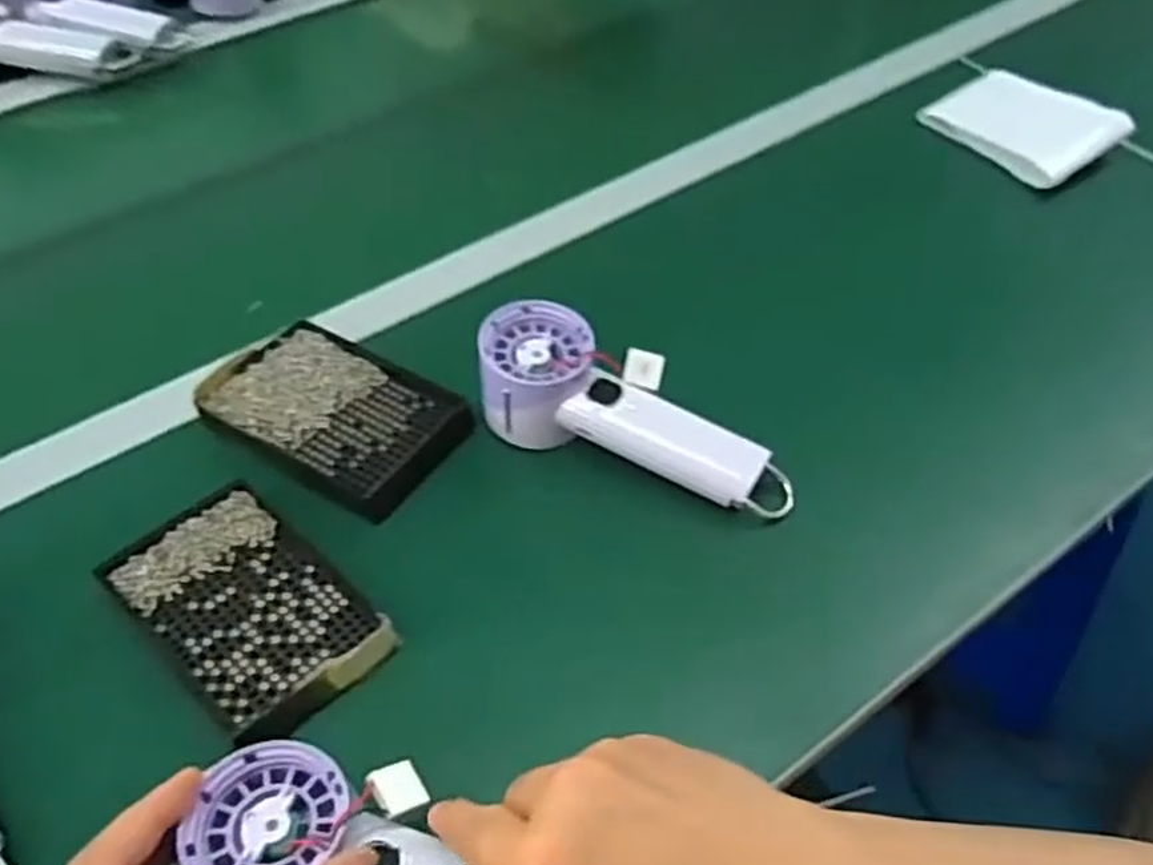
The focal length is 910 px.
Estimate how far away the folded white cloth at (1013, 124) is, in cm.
72.6
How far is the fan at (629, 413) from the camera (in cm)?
51.8
